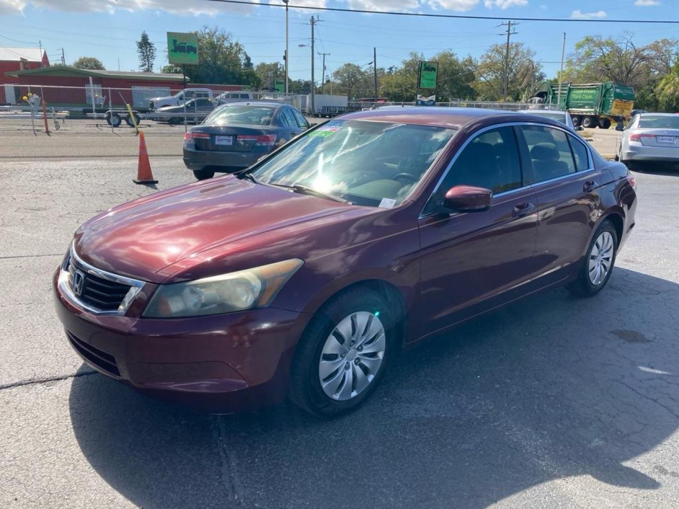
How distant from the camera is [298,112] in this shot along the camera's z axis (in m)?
12.3

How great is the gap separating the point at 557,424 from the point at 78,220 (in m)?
6.35

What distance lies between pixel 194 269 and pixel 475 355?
2.22 metres

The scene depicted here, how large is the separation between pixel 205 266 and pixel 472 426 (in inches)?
67.1

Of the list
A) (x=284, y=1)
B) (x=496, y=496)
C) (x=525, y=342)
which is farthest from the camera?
(x=284, y=1)

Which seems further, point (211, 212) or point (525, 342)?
point (525, 342)

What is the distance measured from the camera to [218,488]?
257 cm

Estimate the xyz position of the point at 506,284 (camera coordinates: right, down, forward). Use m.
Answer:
(1.20, 0.22, 4.07)

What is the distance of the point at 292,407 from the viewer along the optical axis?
323cm

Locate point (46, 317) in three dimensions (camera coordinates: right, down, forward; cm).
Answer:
(-221, 48, 427)

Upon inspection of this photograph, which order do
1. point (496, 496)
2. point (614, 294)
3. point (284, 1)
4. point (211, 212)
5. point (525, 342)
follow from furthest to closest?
1. point (284, 1)
2. point (614, 294)
3. point (525, 342)
4. point (211, 212)
5. point (496, 496)

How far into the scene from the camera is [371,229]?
317 centimetres

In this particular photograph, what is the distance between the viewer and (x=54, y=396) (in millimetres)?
3252

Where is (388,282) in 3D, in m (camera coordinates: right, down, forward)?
(0.27, 0.16, 3.19)

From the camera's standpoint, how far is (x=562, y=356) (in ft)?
13.3

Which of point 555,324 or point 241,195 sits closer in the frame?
point 241,195

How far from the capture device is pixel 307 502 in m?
2.52

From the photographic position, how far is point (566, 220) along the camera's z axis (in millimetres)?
4508

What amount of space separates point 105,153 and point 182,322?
46.6 feet

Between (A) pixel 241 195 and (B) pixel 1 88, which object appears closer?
(A) pixel 241 195

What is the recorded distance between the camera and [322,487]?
2.62 meters

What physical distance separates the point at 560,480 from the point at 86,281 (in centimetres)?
257

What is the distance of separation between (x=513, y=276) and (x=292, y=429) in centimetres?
201
